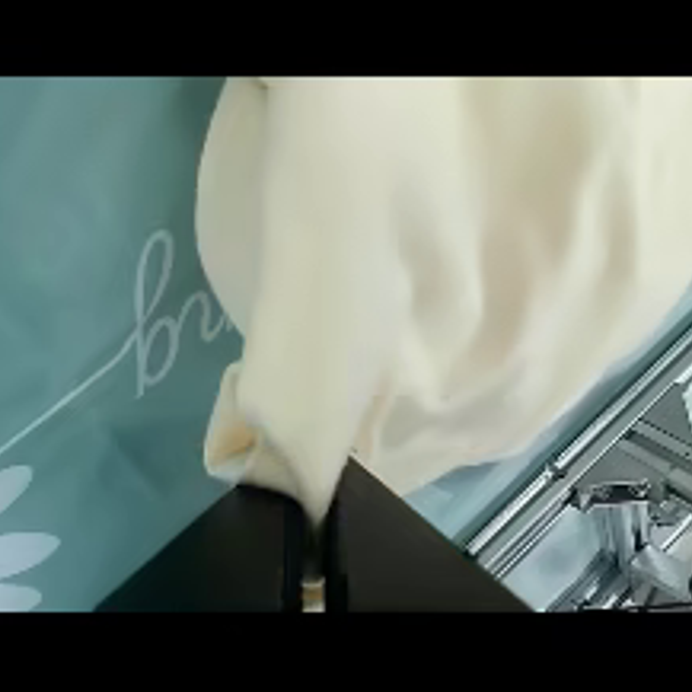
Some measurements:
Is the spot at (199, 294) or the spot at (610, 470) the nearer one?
The spot at (199, 294).
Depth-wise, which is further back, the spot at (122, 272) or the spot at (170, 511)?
The spot at (170, 511).
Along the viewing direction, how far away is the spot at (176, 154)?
18.3 centimetres.
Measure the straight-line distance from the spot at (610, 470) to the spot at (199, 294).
22.8 centimetres.
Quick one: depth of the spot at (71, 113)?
16.3 centimetres.
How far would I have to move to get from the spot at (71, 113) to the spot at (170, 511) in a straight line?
12.0 centimetres.
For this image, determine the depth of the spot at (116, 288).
18.8 centimetres.
